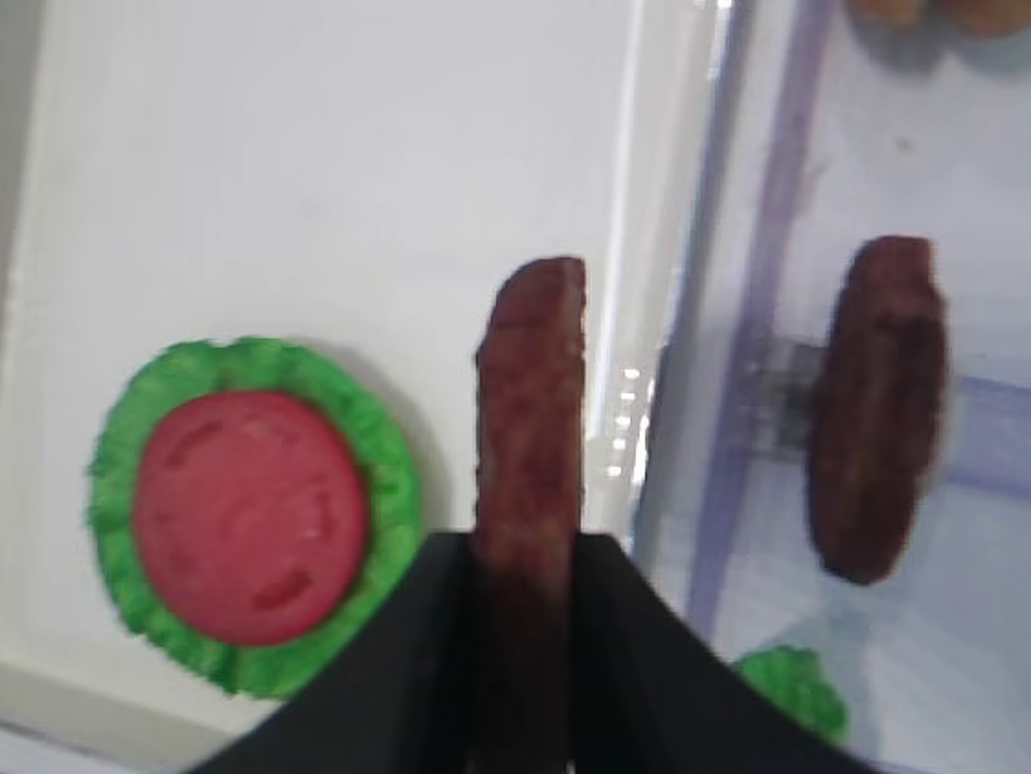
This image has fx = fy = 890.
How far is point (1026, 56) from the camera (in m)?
0.273
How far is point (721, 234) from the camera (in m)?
0.291
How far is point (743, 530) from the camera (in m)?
0.294
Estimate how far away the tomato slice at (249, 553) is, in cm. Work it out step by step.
Real size: about 8.2 cm
Opposite edges: (249, 392), (249, 644)
Size in pixels = 644 - 392 = 252 px
Distance = focal length * real size / size in pixels = 890 * 8.2 / 252 = 29.0 cm
